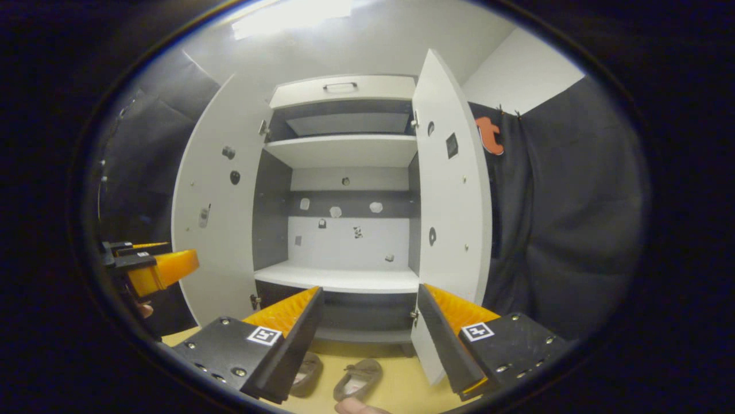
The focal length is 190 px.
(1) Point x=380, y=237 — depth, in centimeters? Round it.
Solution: Point x=380, y=237 has a depth from the camera of 71 centimeters.
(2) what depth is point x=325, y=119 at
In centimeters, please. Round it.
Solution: Point x=325, y=119 sits 60 centimeters from the camera.
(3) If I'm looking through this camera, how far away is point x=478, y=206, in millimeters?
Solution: Seen from the camera, point x=478, y=206 lies at a depth of 189 millimeters.
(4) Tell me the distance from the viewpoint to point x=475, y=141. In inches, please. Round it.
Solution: The camera is separated from point x=475, y=141 by 7 inches.
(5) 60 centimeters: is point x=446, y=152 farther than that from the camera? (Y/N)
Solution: N
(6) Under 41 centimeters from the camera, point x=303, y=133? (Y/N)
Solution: N
